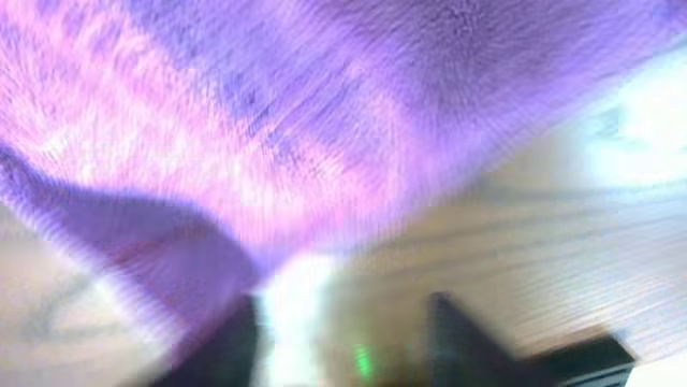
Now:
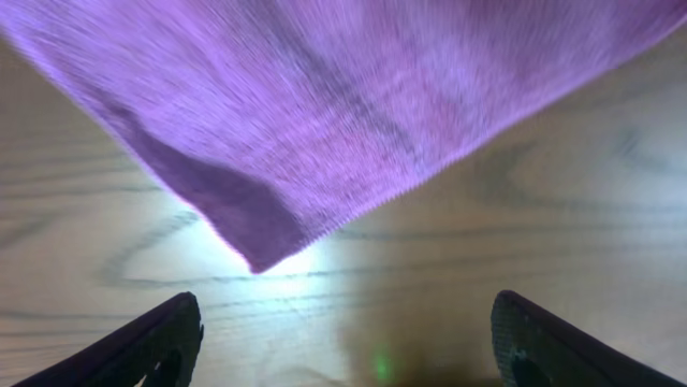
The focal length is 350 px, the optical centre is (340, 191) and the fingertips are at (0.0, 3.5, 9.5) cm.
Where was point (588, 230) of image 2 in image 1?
[575, 216]
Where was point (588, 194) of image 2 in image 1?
[570, 182]
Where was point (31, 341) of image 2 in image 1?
out of view
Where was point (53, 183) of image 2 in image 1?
out of view
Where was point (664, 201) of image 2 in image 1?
[648, 180]
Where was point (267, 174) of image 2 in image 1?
[208, 201]
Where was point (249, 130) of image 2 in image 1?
[174, 154]
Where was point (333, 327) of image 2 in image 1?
[307, 344]
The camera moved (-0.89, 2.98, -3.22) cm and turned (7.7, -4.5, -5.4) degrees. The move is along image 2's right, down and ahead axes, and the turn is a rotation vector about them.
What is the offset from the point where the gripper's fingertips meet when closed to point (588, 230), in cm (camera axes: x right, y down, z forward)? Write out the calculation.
Match in image 1: (575, 216)
Lens distortion: small
Without the rotation = (575, 216) rotated by (-7.7, 4.5, 5.4) degrees = (618, 292)
Parallax in y = 292 − 230 = 62 px
Pixels from centre = 292 − 191 = 101 px
Depth = (focal length × move down − pixels from centre × move ahead) ÷ parallax = (350 × 2.98 − 101 × (-3.22)) ÷ 62 = (1043 − (-325.22)) ÷ 62 = 1368.22 ÷ 62 = 22.1 cm
Right of the camera ≈ 15.9 cm
Down from the camera ≈ 2.5 cm
Offset = (right, down, depth) − fingertips = (15.9, 2.5, 22.1) − (0.0, 3.5, 9.5) = (15.9, -1.0, 12.6) cm
Would closing now pinch that exact spot? no
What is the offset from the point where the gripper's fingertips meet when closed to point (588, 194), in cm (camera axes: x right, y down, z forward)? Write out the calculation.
Match in image 1: (570, 182)
Lens distortion: small
Without the rotation = (570, 182) rotated by (-7.7, 4.5, 5.4) degrees = (612, 255)
Parallax in y = 255 − 194 = 61 px
Pixels from centre = 255 − 191 = 64 px
Depth = (focal length × move down − pixels from centre × move ahead) ÷ parallax = (350 × 2.98 − 64 × (-3.22)) ÷ 61 = (1043 − (-206.08)) ÷ 61 = 1249.08 ÷ 61 = 20.5 cm
Right of the camera ≈ 14.8 cm
Down from the camera ≈ 0.1 cm
Offset = (right, down, depth) − fingertips = (14.8, 0.1, 20.5) − (0.0, 3.5, 9.5) = (14.8, -3.4, 11.0) cm
Would closing now pinch that exact spot? no
